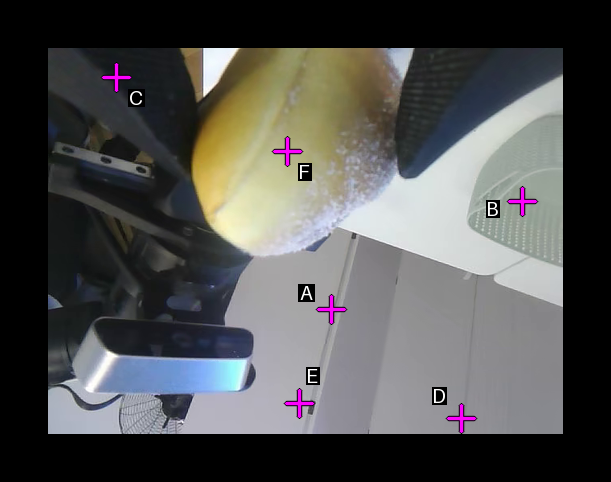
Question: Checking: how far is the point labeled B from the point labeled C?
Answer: Approximately 58 cm.

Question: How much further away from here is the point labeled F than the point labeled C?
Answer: About 2 cm.

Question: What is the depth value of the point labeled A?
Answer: It's 146 cm away.

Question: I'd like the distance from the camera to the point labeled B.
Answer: About 55 cm.

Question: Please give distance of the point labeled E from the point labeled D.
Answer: Close to 69 cm.

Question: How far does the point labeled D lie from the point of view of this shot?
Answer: Estimated at 155 cm.

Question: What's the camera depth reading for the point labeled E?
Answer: Roughly 131 cm.

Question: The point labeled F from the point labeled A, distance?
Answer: My estimate is 139 cm.

